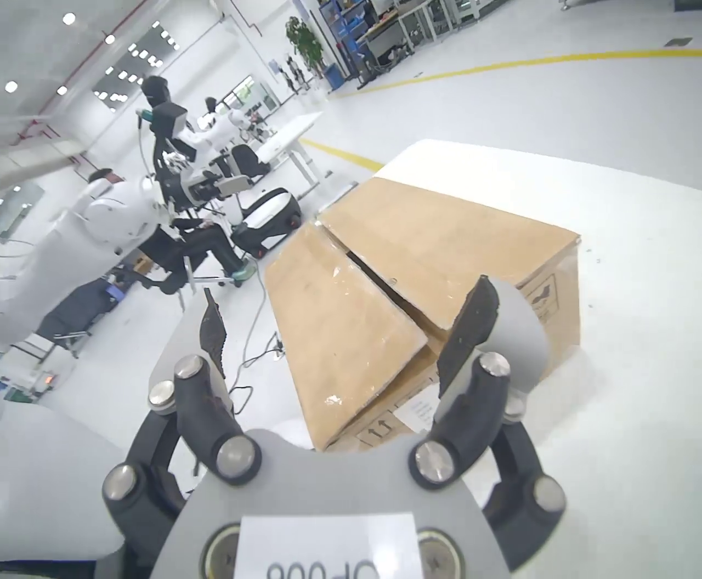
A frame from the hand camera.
> Report the depth value at the surface at (82, 400).
A) 2.4 m B) 1.2 m C) 4.9 m
A
> how far is the surface at (596, 453) from the surface at (252, 96) in real life
A) 7.3 m B) 2.2 m C) 13.3 m D) 4.0 m
A
> the depth at the surface at (252, 96)?
A) 5.7 m B) 3.8 m
A
> distance camera the surface at (299, 32)
A) 7.1 m B) 5.0 m
B
